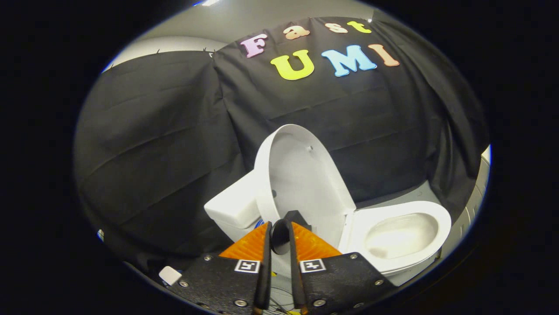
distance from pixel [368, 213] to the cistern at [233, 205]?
approximately 0.440 m
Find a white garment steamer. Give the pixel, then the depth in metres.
white garment steamer not found
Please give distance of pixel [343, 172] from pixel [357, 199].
approximately 0.303 m
